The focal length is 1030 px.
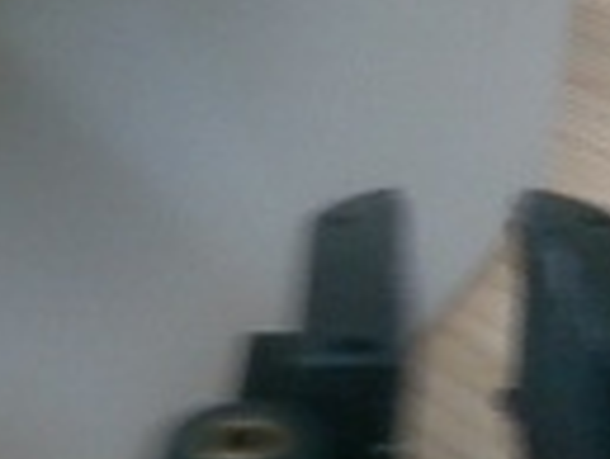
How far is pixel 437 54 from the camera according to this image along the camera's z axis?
142mm

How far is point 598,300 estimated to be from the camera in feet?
0.275

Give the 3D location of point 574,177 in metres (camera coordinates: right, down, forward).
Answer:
(0.056, -0.011, 0.209)

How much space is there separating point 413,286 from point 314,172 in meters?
0.059

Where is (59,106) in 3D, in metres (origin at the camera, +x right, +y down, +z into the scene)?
(-0.022, -0.011, 0.094)

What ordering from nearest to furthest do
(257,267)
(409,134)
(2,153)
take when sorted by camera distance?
(2,153), (257,267), (409,134)

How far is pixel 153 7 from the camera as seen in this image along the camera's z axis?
9.7 centimetres

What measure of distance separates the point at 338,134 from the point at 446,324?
7.5 cm

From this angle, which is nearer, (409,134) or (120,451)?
(120,451)

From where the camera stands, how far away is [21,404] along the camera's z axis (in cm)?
10.7

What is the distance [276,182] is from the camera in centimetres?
11.4

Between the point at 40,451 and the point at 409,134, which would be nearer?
the point at 40,451

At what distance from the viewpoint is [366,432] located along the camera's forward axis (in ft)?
0.248

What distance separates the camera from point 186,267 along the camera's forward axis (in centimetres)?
11.8

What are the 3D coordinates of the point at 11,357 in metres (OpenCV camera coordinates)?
(-0.029, 0.013, 0.103)

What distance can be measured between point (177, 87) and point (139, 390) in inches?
1.19

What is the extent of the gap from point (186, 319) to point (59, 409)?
1.7 cm

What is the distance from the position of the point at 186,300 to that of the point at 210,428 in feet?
0.139

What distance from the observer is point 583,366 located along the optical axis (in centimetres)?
8.0

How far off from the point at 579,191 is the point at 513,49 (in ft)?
0.184

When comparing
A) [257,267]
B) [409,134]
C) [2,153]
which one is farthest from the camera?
[409,134]

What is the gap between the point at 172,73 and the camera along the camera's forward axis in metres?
0.103

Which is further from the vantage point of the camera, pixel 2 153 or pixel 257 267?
pixel 257 267
